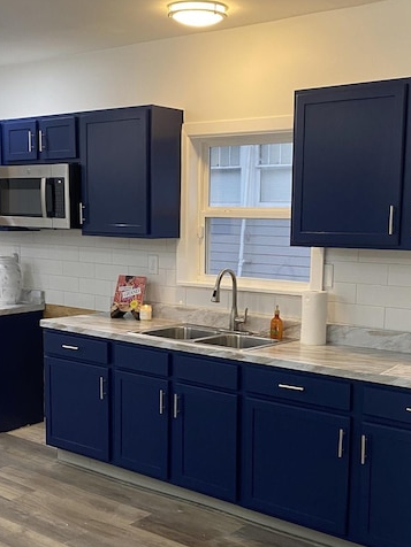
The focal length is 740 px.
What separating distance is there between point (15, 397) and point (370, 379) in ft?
9.65

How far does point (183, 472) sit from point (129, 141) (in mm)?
1937

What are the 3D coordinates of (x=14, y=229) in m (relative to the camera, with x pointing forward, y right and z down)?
(5.17, -1.32, -0.30)

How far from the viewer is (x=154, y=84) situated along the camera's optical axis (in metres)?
4.72

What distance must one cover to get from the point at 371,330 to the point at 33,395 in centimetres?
269

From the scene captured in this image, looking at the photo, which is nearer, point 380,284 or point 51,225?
point 380,284

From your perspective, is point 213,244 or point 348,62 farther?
point 213,244

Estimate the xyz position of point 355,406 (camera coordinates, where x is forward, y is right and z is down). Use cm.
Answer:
(323, 65, 58)

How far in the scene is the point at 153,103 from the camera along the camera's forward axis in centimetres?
471

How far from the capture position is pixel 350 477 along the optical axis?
3.26m

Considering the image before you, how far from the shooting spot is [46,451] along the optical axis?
15.7ft

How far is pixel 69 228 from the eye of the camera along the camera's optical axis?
4.75 metres

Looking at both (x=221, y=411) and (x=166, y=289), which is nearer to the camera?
(x=221, y=411)

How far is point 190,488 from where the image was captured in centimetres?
387

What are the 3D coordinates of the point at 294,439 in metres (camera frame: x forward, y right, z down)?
(3.43, 0.41, 0.77)

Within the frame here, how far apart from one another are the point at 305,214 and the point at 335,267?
1.33 ft

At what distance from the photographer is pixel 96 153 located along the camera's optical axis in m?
4.60

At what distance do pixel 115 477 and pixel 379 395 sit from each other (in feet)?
6.09

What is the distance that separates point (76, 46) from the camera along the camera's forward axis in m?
4.85

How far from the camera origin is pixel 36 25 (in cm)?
428

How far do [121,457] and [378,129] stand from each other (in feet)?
7.34
